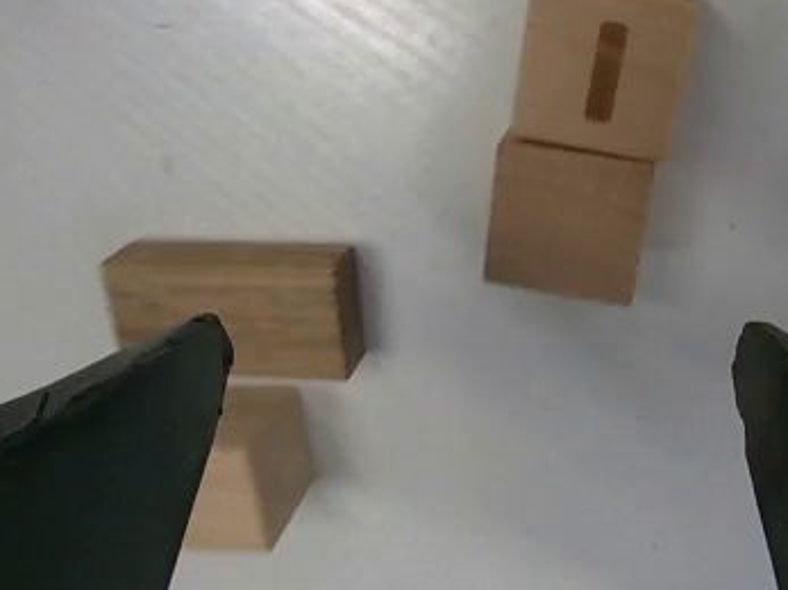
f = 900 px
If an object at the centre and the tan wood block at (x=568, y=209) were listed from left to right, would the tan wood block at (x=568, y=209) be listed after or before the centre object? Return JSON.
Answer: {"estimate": "after"}
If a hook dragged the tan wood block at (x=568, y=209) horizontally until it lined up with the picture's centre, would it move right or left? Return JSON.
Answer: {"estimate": "left"}
